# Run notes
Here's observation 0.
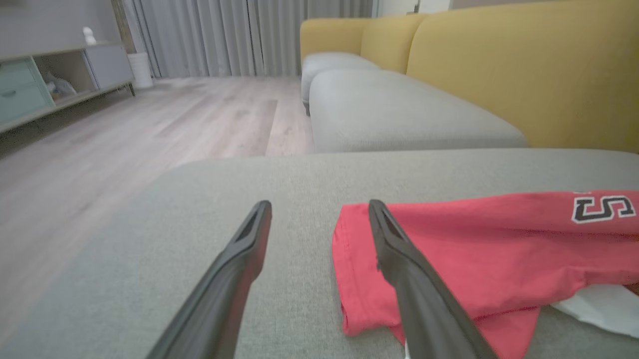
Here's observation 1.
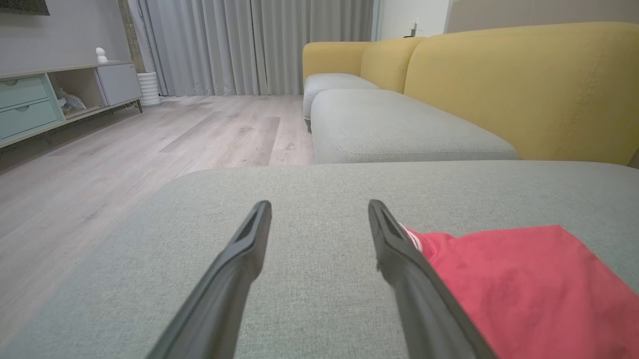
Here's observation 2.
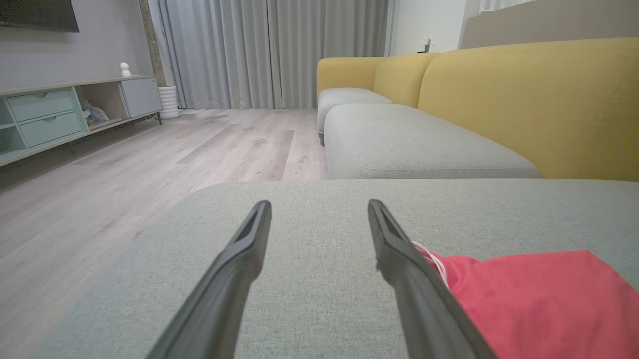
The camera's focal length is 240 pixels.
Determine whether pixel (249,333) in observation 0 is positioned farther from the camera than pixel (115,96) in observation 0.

no

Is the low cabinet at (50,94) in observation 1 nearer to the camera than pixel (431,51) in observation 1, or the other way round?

pixel (431,51) in observation 1

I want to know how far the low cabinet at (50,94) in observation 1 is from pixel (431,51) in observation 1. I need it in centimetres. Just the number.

235.7

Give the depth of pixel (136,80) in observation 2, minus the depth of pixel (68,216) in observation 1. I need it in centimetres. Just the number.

122.1

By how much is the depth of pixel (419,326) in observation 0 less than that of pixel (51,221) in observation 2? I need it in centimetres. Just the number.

93.4

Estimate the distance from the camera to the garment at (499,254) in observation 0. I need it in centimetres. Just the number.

20.8

